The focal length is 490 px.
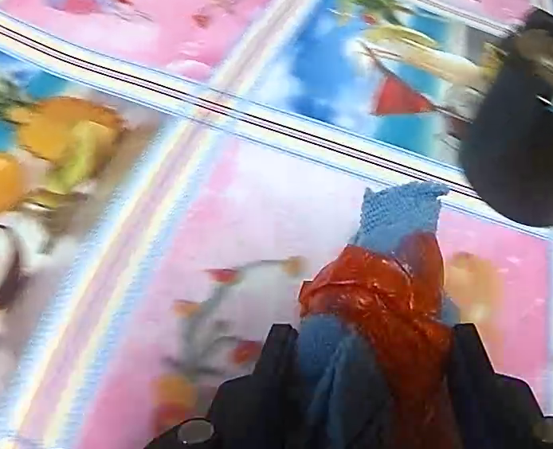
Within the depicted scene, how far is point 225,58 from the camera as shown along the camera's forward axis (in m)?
0.209

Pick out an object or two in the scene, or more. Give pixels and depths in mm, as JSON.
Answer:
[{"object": "bench", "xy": [56, 152], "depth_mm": 167}, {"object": "black motor", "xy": [551, 142], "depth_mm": 140}, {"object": "blue cloth", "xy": [353, 390], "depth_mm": 100}]

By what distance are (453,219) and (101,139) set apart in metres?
0.134

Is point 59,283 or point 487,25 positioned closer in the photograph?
point 59,283

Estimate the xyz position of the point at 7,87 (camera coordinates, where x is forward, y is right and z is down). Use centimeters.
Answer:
(18.0, -11.7, -5.5)

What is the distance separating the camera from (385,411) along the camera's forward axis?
102 mm

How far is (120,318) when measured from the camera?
0.448ft

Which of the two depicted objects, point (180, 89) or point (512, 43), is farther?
point (180, 89)

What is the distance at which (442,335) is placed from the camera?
10.8cm

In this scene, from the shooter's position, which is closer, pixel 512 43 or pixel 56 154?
pixel 512 43

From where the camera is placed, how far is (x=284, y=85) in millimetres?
203

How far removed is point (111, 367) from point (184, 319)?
0.085ft

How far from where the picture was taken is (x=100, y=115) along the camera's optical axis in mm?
180

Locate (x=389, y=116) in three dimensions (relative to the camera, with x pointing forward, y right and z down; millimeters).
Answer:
(198, 47, -45)

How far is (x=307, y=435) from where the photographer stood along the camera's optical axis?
99 millimetres

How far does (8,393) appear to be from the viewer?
0.389 feet

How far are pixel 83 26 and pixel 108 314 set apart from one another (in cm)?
14.5
